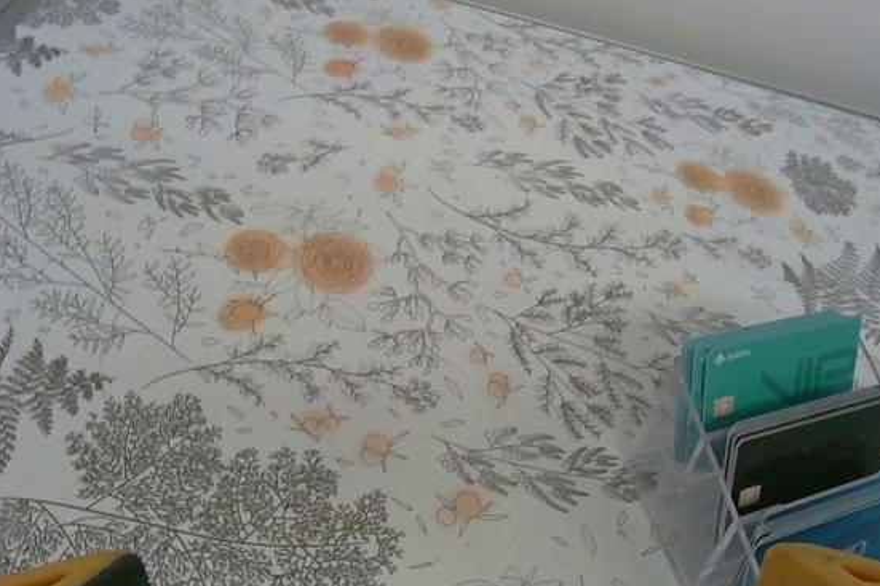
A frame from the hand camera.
If you read the image row by row starting at the top edge, which of the blue VIP card near x=871, y=529 or the teal credit card near x=765, y=372 comes up first?
the teal credit card
Pushing it away from the image centre, which direction does the card holder near x=687, y=497 go: right or left?
right
